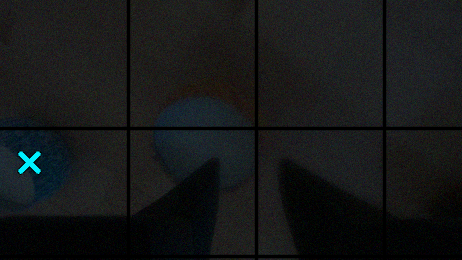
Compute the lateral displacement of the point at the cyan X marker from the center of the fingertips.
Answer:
Left 133 mm
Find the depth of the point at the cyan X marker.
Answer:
Roughly 141 mm
